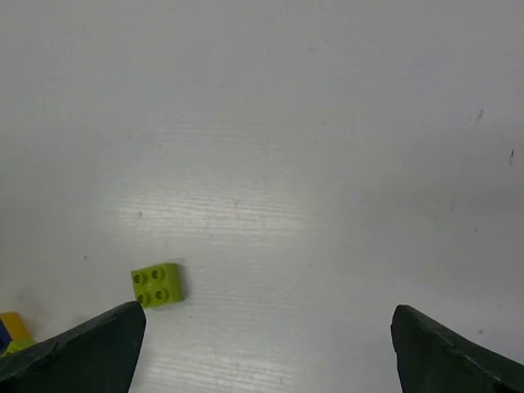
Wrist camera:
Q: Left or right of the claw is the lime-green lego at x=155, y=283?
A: Left.
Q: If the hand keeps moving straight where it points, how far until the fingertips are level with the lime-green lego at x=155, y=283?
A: 12.1 cm.
